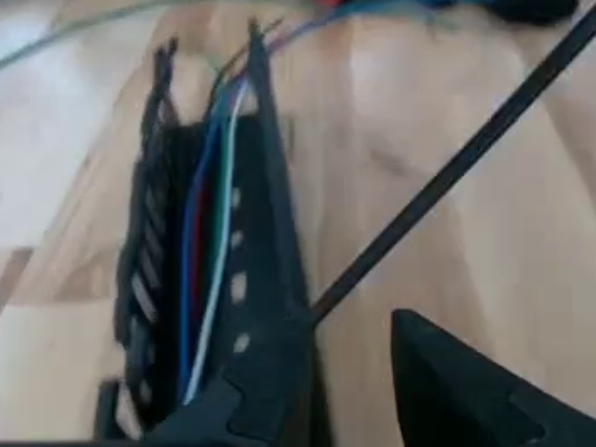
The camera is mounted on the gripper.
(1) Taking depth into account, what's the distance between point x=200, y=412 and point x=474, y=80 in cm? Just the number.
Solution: 25.9
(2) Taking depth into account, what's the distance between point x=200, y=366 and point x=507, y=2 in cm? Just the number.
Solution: 28.2
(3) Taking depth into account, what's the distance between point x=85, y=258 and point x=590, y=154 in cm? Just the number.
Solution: 21.4
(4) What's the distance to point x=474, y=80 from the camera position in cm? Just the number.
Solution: 28.2
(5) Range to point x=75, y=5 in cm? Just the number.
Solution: 45.2
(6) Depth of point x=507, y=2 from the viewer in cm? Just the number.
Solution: 32.6
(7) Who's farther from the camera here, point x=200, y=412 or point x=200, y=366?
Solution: point x=200, y=366
